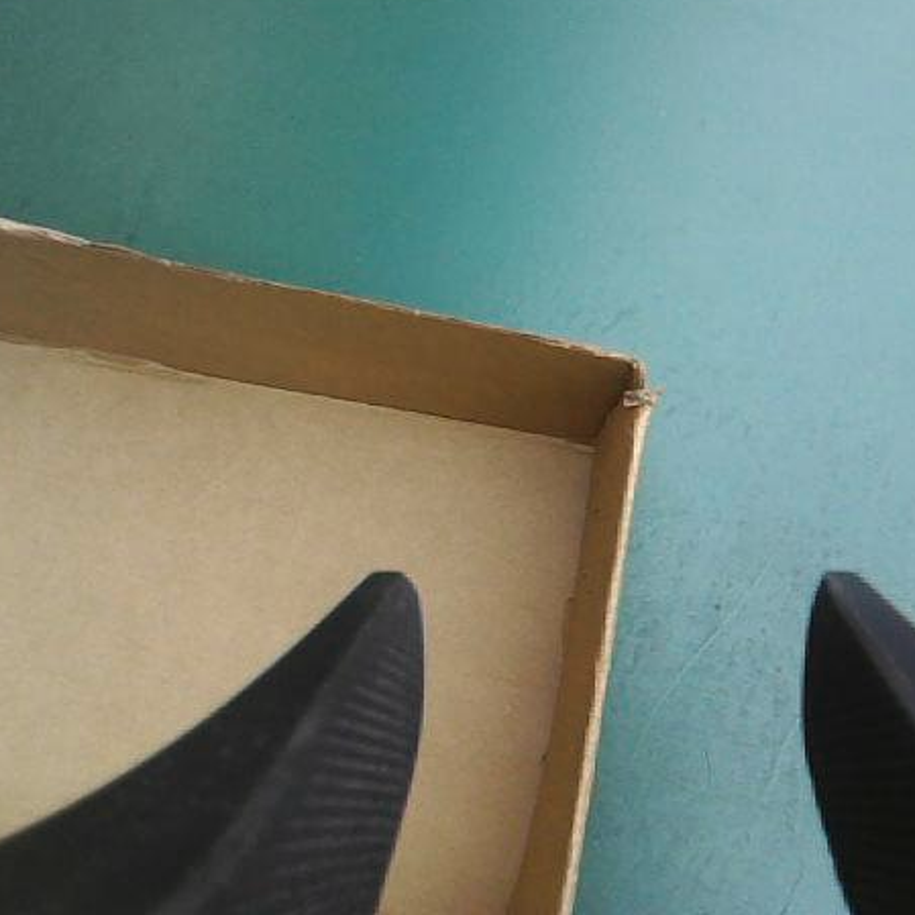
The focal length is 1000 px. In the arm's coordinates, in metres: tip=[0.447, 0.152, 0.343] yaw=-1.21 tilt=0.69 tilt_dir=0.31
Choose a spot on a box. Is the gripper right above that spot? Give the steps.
Box: at (190, 451)
Spot straight below the gripper: (567, 692)
Error right in the picture ≈ -0.147 m
Error up in the picture ≈ 0.086 m
Picture right, in the arm's axes = (cos(yaw), sin(yaw)) = (cos(-1.21), sin(-1.21)) = (0.353, -0.936)
Picture up, in the arm's axes = (-sin(yaw), cos(yaw)) = (0.936, 0.353)
Move = error right × picture right + error up × picture up = -0.147 × (0.353, -0.936) + 0.086 × (0.936, 0.353) = (0.029, 0.168) m
New position = tip + move = (0.447, 0.152) + (0.029, 0.168) = (0.476, 0.320) m
Distance to move = √(0.029² + 0.168²) = 0.170 m
Lined up (within 0.02 m)? 0.170 ≥ 0.02, so no
